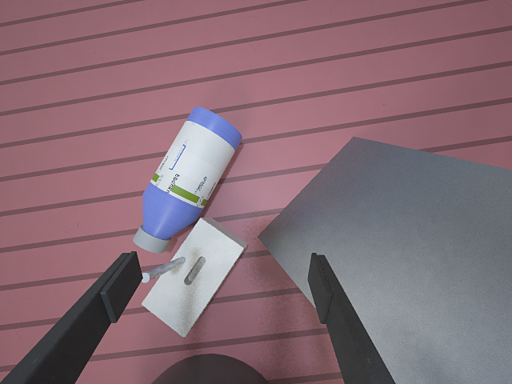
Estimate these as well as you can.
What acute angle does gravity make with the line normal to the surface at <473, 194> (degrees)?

48

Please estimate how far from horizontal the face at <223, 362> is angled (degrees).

82

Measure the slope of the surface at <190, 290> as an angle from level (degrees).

0

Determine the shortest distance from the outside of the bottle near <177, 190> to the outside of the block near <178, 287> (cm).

0.5

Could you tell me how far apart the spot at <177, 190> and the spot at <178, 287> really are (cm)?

8.4

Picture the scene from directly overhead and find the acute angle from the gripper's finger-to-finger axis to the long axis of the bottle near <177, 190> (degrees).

62

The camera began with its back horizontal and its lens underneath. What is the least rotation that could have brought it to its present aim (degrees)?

8

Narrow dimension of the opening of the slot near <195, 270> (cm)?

0.7

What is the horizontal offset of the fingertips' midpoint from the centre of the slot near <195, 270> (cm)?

5.3

